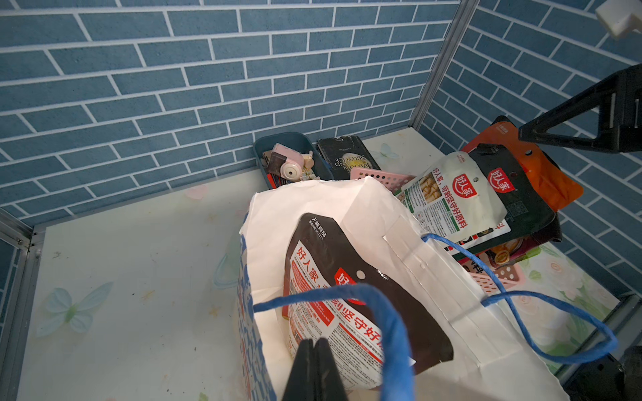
Which of the point at <570, 186> or the point at <192, 145> is the shorter distance from the camera? point at <570, 186>
How far is the point at <214, 73> from where the picture was taken? Use cm. Digits only. 46.6
Depth ordering question: the point at <549, 182> in front of the point at <194, 17> relative to the camera? Reply YES or NO. YES.
Is the point at <399, 357> more in the foreground than the point at <299, 108>? Reply YES or NO. YES.
The point at <399, 357> from the point at <214, 73>, distance? Use cm. Digits only. 56.0
Find the distance between the point at <299, 108> and the point at <192, 145>. Use cm. Digits only. 29.4
